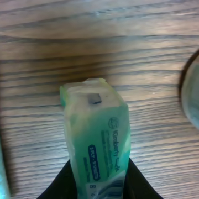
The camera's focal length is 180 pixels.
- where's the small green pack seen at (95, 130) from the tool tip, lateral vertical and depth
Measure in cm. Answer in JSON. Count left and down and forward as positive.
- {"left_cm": 0.3, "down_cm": -3.4, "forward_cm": -1.7}
